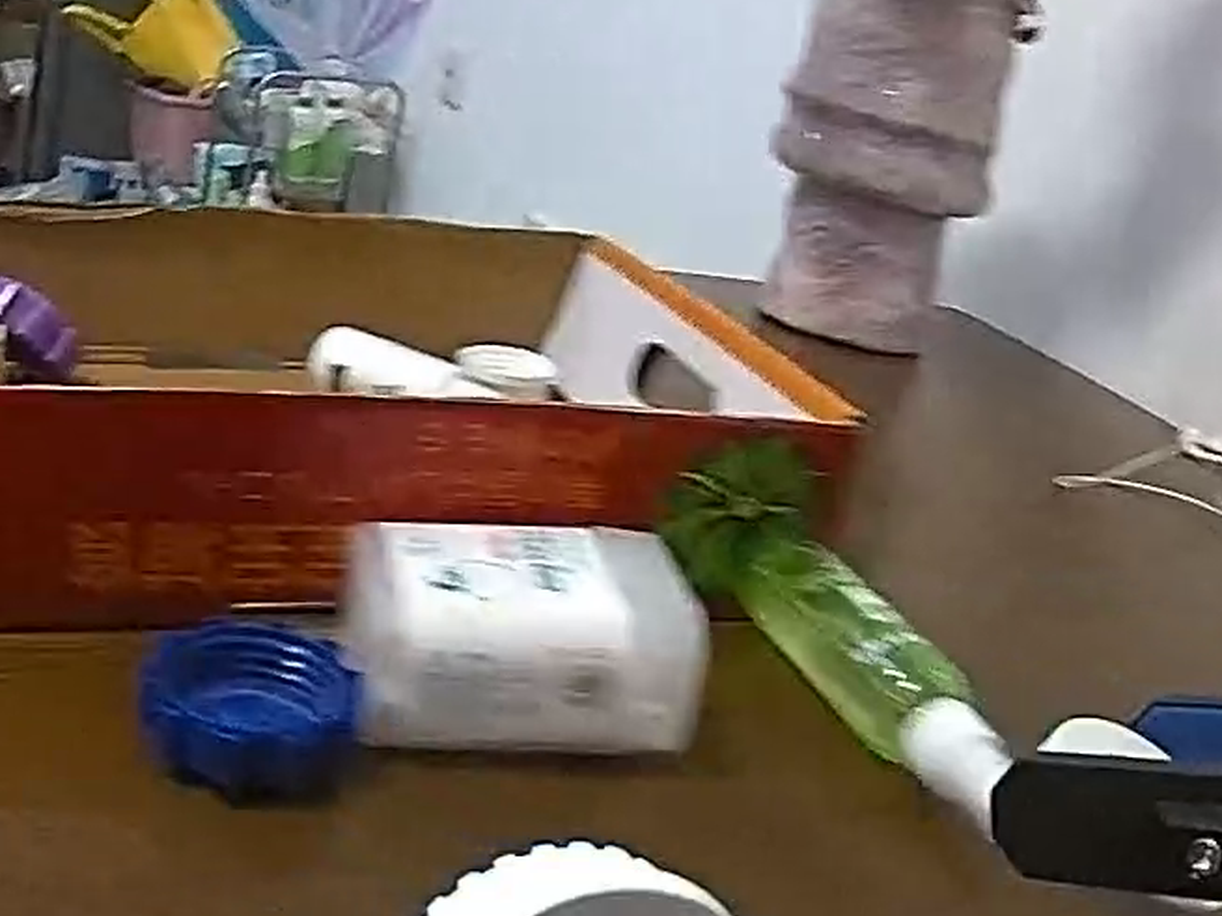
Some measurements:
<question>So in this shot, is the green tube right or left of the white bottle?
[A] left [B] right</question>
<answer>B</answer>
<question>The blue cap located at column 247, row 707 stays put; if you carried the white bottle there, would you move it right or left across the image?
[A] right [B] left</question>
<answer>B</answer>
<question>To reach the white bottle, which way would the open red cardboard box located at column 219, row 536 need to slide across the image, right or left?
[A] right [B] left</question>
<answer>A</answer>
